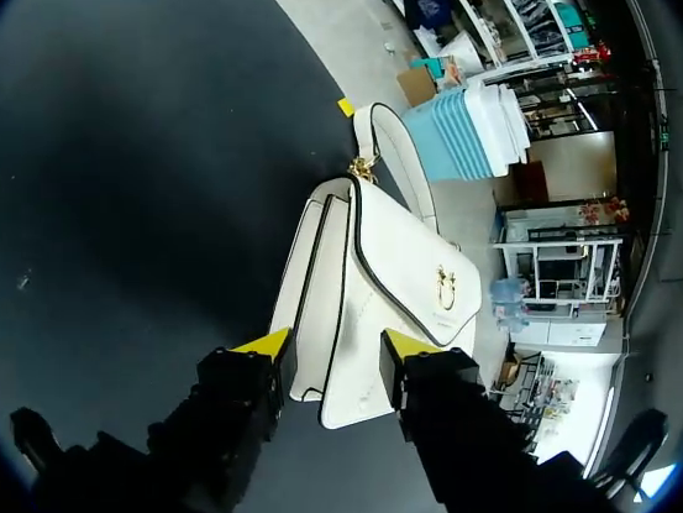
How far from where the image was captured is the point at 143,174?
0.352ft

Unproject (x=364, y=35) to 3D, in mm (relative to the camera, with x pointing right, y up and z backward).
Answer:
(185, 1626, -1418)

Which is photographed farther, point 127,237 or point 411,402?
point 127,237

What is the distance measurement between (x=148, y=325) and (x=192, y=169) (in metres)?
0.091

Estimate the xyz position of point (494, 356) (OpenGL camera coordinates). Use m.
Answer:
(2.412, -1.615, -3.412)

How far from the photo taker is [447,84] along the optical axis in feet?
4.682

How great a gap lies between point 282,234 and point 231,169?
5.3cm

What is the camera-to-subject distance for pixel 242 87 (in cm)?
14.4

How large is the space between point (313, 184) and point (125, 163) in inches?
5.10

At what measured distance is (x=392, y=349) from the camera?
97 millimetres

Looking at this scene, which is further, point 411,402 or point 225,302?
point 225,302

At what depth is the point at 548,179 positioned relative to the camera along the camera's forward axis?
3.015m

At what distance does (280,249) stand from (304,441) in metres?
0.159

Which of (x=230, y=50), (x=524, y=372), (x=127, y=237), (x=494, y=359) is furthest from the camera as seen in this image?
(x=524, y=372)

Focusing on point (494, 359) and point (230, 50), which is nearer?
point (230, 50)

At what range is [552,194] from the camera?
3044mm

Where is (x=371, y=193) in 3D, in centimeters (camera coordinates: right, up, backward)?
(1.6, 3.5, -14.1)

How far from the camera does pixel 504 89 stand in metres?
1.102

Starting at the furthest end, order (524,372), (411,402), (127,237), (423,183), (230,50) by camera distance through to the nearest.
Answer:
(524,372) → (423,183) → (230,50) → (127,237) → (411,402)

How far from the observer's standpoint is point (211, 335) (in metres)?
0.135

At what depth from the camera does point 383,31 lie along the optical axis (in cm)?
158.5

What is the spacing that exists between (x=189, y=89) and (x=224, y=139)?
1.72 inches

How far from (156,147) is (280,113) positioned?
93 millimetres
